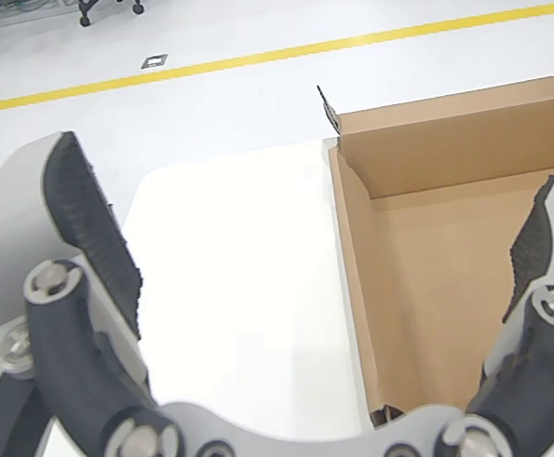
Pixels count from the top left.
Seen from the camera, of the spot at (x=207, y=85) and the spot at (x=547, y=331) the further one is the spot at (x=207, y=85).
From the viewpoint of this photo, the spot at (x=291, y=23) is 2.24 m away.
For the spot at (x=102, y=3) versus the spot at (x=70, y=48), closer to the camera is the spot at (x=70, y=48).
From the viewpoint of this photo, the spot at (x=295, y=46) is 2.09 m away.
The spot at (x=173, y=57) has a depth from the camera of 2.28 m.
From the spot at (x=291, y=23) to the spot at (x=102, y=3) it is 1.66 m.
